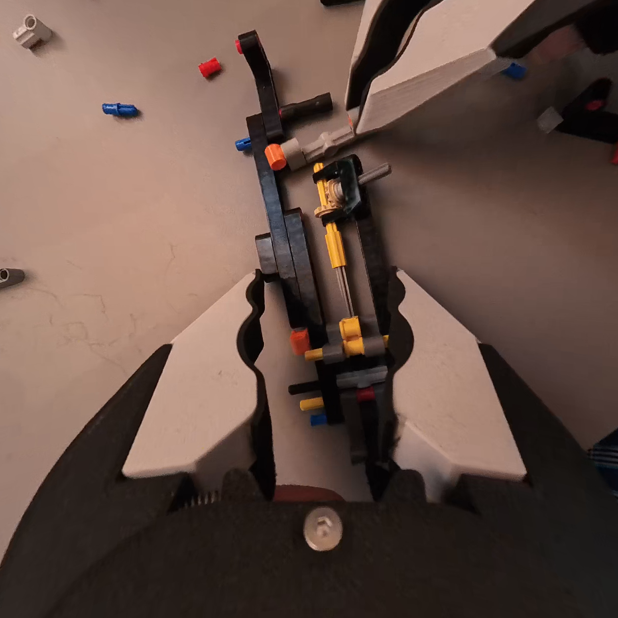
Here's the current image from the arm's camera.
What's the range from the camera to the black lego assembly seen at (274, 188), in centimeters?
15
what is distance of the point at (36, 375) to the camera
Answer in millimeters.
186
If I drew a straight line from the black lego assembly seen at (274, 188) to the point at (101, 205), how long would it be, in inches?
4
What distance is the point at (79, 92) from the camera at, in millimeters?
176
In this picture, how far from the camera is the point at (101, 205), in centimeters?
18
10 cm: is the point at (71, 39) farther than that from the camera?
yes
